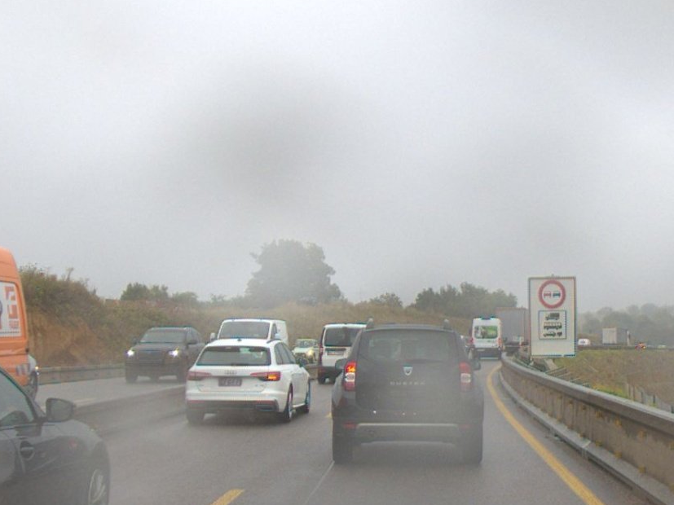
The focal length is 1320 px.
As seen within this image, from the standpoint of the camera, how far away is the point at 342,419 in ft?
48.5

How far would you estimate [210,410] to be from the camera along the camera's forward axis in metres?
22.0

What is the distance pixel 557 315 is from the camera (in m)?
34.1

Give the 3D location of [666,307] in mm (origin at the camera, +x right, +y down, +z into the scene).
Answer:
(8515, 1345, 33473)

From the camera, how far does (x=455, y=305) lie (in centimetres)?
3437

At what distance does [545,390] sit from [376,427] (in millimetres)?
8589

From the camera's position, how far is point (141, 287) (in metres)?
21.9

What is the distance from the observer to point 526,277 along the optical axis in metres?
34.2

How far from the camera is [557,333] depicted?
34.0 m

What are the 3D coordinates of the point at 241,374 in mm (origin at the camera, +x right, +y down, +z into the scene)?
(-1572, 1934, 21937)

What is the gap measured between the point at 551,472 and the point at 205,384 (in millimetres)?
8765

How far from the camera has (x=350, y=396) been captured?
14.9m

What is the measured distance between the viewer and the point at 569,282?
112 feet

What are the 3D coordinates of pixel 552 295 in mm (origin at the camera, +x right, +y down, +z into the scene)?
(5619, 1057, 34075)
